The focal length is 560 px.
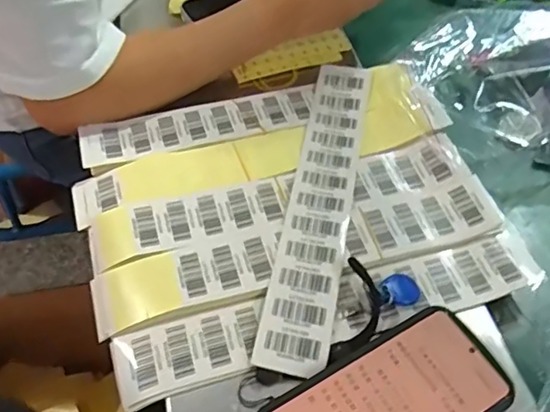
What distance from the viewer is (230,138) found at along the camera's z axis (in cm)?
51.5

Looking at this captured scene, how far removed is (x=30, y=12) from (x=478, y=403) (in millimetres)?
439

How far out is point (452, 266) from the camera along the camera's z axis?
0.439m

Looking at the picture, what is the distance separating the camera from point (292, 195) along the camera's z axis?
46.8 cm

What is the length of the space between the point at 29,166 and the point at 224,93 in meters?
0.341

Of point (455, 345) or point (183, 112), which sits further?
point (183, 112)

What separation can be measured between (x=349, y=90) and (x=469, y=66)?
123 millimetres

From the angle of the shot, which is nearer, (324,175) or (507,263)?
(507,263)

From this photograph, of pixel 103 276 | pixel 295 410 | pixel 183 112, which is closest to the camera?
pixel 295 410

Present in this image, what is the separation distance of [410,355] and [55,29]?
0.372 m

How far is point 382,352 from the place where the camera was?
385 millimetres

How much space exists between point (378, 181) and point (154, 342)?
22.9cm

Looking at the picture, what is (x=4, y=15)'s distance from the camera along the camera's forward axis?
1.473 ft

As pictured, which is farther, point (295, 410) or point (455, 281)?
point (455, 281)

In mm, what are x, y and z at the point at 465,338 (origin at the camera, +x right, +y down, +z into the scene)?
(132, 92, 390)

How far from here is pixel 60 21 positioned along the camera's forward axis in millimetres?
453

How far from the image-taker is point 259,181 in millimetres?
478

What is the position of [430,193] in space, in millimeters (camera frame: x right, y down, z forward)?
(131, -10, 476)

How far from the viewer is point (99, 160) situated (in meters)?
0.499

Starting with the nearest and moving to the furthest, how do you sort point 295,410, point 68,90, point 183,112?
point 295,410 < point 68,90 < point 183,112

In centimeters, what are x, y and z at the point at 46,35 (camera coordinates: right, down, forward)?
(-18.4, -13.7, 45.3)

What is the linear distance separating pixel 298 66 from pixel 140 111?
6.67 inches

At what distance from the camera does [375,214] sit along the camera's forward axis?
0.460 metres
